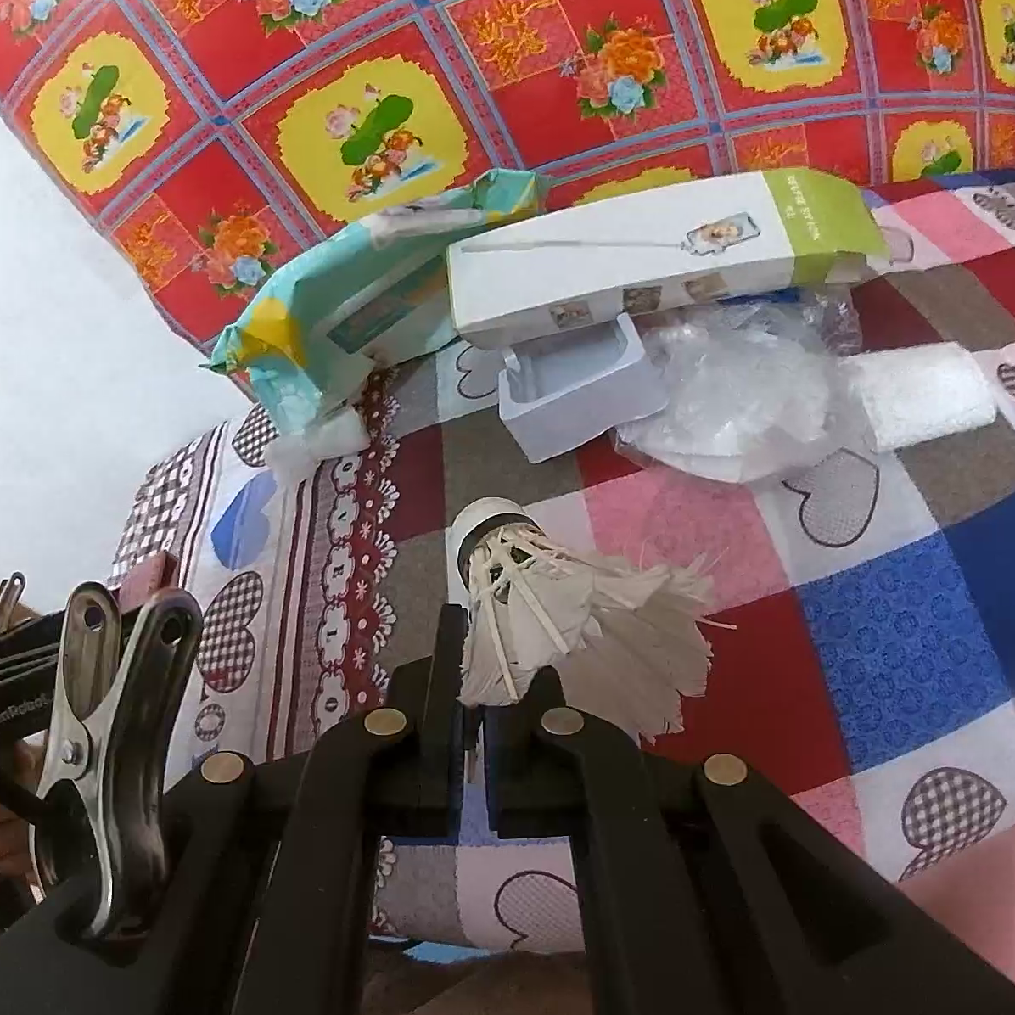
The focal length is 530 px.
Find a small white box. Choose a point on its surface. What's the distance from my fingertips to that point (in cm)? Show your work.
Where the fingertips would meet: pixel (482, 629), depth ~ 12.9 cm
Small white box: pixel (605, 387), depth ~ 22.3 cm
Ahead = object depth - fingertip depth = 22.3 - 12.9 = 9.4 cm
Right of the fingertips ~ 5.5 cm
Down from the fingertips ~ -7.9 cm
Distance = sqrt(ahead**2 + right**2 + down**2) = sqrt(9.4**2 + 5.5**2 + (-7.9)**2) = 13.5 cm
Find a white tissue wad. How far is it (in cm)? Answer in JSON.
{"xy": [916, 395], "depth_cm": 17.2}
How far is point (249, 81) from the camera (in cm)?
23.3
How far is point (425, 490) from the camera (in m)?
0.297
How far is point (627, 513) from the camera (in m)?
0.233
